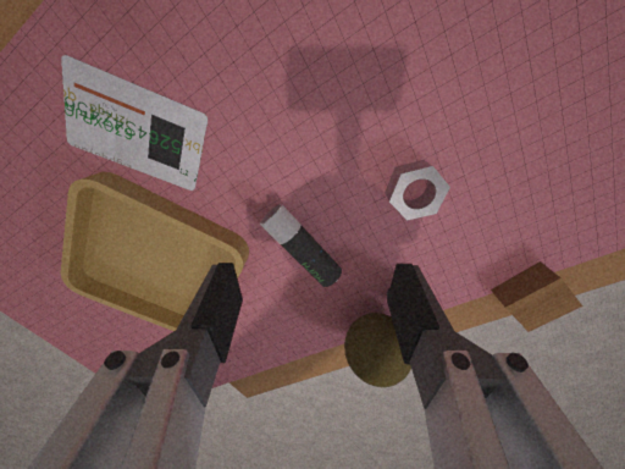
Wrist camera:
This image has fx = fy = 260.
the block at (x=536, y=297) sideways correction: 0.166 m right
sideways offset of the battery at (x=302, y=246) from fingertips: 0.009 m left
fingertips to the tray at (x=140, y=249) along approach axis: 0.085 m
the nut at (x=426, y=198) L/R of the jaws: Right
